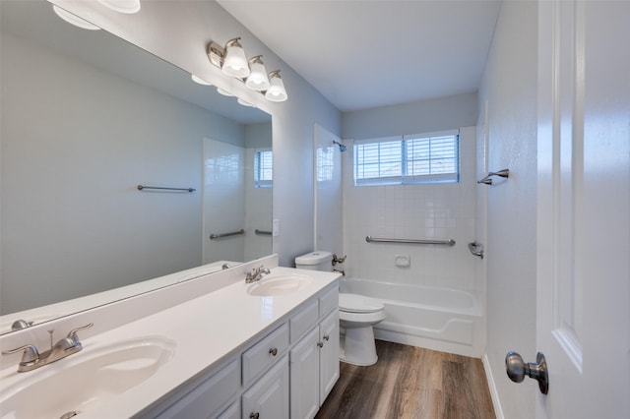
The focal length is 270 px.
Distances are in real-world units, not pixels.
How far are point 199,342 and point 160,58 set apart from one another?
1.27m

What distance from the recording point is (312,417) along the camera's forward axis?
4.98 ft

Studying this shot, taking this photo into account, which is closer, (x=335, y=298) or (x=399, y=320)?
(x=335, y=298)

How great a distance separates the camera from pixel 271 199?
2.04m

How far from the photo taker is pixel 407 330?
2.56 m

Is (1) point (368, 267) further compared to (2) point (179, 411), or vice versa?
(1) point (368, 267)

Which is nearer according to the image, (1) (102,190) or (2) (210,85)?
(1) (102,190)

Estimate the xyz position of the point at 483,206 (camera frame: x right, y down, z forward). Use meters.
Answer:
(1.43, -0.03, 2.30)

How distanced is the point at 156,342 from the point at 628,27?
4.23ft

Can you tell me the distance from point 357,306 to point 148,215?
1733 mm

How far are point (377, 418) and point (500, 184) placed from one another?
160 centimetres

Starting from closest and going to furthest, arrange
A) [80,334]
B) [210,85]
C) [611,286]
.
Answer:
[611,286] → [80,334] → [210,85]

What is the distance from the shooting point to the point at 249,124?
1865mm

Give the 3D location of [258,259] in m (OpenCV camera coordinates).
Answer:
(-0.40, 0.35, 1.92)

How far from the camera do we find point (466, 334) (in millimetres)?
2344

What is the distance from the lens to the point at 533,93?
1020 millimetres

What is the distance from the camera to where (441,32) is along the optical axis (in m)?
1.84

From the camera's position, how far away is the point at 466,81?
2.55 m

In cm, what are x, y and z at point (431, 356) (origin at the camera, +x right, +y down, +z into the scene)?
(102, 128, 236)

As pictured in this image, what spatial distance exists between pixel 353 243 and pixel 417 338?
1.24 m

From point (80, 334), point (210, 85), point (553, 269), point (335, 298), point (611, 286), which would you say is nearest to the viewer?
point (611, 286)

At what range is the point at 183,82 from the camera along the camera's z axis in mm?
1399

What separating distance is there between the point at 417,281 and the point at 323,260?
4.30ft
